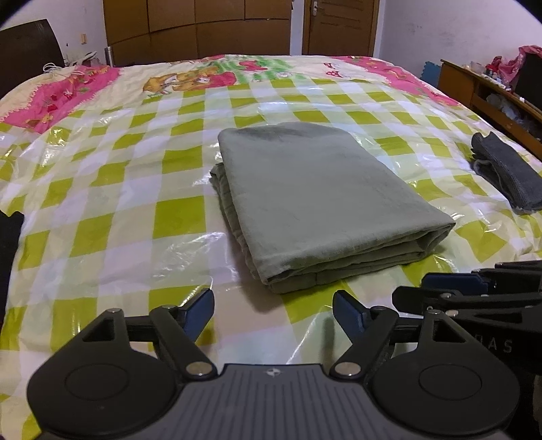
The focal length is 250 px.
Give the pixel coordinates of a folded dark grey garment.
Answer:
(504,172)

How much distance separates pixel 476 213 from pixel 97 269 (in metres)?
0.441

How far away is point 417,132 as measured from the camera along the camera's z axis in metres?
0.403

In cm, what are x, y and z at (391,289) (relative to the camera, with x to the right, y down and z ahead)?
(9.6, 4.3, 18.5)

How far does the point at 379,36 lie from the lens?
83.02 inches

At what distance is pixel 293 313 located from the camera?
0.177m

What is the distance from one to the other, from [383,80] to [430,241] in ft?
2.552

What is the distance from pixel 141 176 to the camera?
0.288 m

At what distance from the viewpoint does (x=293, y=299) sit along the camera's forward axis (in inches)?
7.31

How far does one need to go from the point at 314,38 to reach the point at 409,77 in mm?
1978

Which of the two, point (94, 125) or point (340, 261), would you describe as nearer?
point (340, 261)

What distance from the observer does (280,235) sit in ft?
0.601

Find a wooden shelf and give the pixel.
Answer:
[488, 91]

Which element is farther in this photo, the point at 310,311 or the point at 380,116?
the point at 380,116

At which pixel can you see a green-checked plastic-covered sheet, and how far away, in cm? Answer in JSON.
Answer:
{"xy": [118, 189], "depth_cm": 27.3}

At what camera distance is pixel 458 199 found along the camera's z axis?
10.75 inches

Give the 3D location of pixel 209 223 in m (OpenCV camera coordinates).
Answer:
(-0.061, -0.012, 0.239)

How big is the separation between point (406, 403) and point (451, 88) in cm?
179.9

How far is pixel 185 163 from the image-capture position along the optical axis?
303mm

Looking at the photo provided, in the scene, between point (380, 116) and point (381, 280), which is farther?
point (380, 116)
